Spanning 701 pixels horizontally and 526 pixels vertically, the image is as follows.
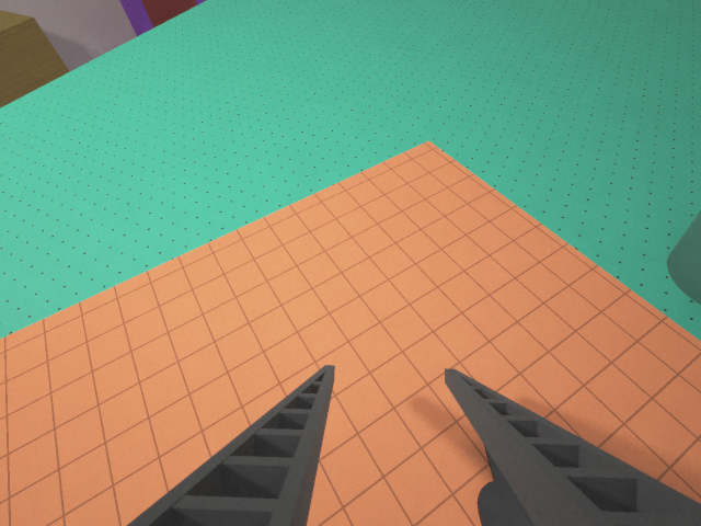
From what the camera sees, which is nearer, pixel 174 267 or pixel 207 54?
pixel 174 267

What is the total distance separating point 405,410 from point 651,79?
1.333ft

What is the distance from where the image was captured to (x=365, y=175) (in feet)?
0.96

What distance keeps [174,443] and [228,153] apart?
0.24m

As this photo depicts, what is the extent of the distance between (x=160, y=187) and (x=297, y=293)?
165 millimetres

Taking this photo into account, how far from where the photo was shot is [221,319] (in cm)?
22.1

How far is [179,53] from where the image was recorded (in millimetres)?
458

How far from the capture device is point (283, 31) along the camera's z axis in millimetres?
479

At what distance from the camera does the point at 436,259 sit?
0.783 ft

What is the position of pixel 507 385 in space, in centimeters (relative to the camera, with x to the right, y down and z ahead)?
(8.2, 6.3, 18.7)

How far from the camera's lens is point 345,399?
0.617ft

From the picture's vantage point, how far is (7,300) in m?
0.24

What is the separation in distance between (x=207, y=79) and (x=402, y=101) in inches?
8.88

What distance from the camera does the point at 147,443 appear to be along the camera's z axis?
18.1 centimetres

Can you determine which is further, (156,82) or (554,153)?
(156,82)

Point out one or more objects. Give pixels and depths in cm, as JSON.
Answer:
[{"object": "key", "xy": [500, 502], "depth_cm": 15.5}]

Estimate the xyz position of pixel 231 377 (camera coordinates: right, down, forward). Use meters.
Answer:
(-0.065, 0.063, 0.199)

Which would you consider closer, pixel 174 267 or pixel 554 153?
pixel 174 267
